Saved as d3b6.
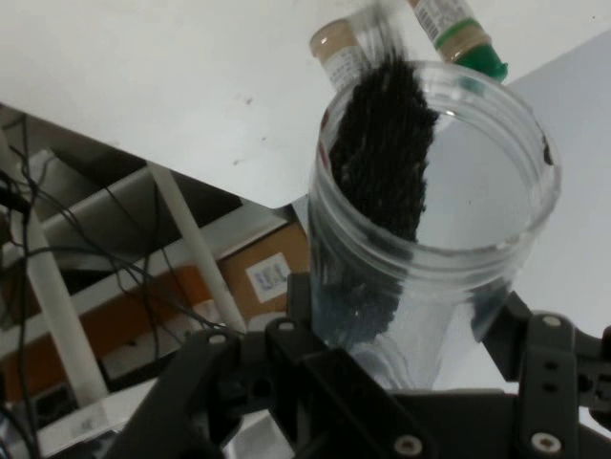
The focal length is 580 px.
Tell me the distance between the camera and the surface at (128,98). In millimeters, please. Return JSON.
{"value_mm": 406}
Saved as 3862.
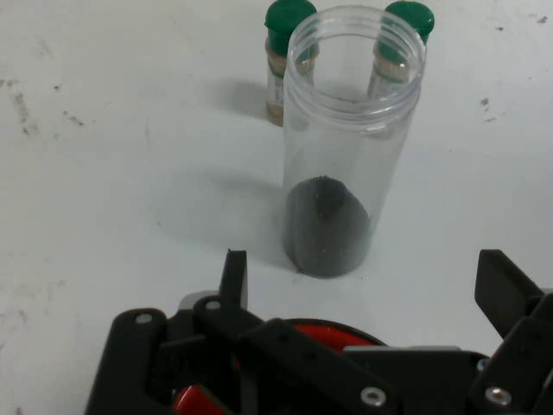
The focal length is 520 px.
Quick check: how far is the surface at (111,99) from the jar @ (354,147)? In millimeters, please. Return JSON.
{"value_mm": 280}
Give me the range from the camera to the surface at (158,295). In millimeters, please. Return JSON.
{"value_mm": 361}
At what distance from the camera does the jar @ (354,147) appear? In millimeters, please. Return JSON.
{"value_mm": 248}
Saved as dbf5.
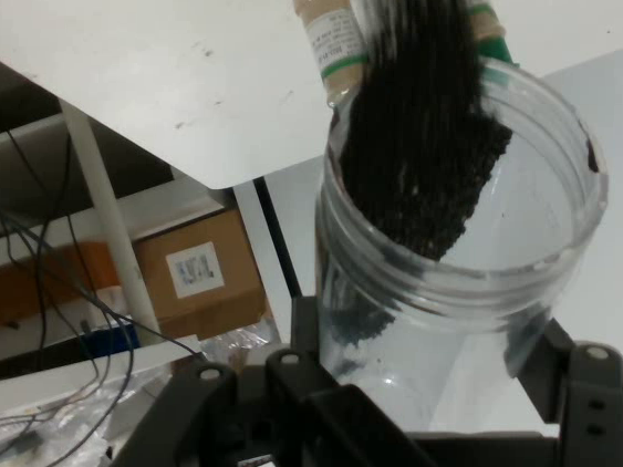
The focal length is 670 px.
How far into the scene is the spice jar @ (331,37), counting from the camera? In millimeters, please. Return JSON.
{"value_mm": 425}
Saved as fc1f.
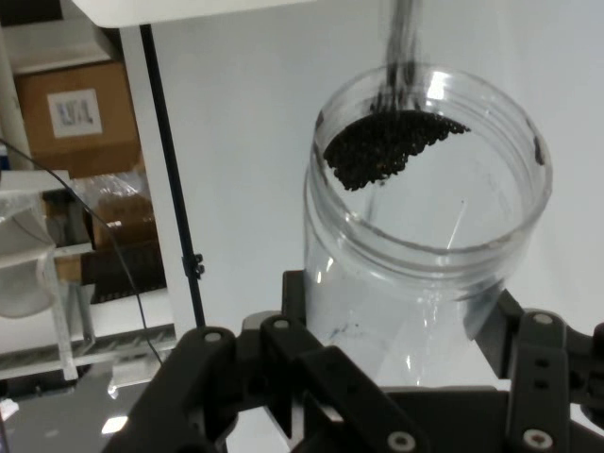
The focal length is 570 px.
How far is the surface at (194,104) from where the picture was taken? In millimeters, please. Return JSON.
{"value_mm": 1094}
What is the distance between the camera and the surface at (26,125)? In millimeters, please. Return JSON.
{"value_mm": 1264}
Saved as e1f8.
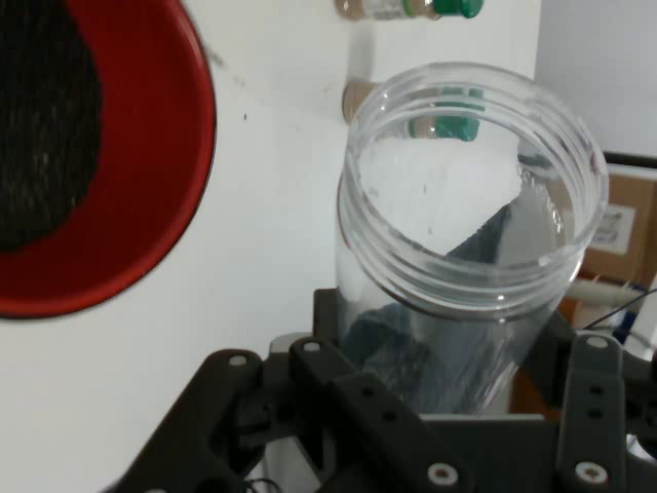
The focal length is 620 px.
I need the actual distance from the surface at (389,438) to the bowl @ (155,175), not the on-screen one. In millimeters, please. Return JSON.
{"value_mm": 229}
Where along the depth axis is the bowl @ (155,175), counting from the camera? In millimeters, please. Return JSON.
{"value_mm": 301}
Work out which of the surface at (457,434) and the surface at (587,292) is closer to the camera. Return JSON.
{"value": "surface at (457,434)"}
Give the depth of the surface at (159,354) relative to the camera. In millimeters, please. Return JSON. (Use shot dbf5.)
{"value_mm": 1047}
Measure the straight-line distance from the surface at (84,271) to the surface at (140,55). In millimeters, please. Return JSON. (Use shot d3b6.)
{"value_mm": 1379}
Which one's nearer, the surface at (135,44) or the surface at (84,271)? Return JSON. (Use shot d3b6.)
{"value": "surface at (135,44)"}
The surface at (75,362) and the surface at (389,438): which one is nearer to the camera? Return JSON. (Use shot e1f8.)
{"value": "surface at (389,438)"}
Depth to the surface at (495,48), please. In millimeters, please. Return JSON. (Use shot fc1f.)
{"value_mm": 1033}
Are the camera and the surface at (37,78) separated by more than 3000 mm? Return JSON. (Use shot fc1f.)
{"value": false}
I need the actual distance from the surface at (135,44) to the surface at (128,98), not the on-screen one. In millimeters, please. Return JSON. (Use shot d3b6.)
{"value_mm": 59}
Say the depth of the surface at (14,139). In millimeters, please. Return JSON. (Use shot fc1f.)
{"value_mm": 1058}
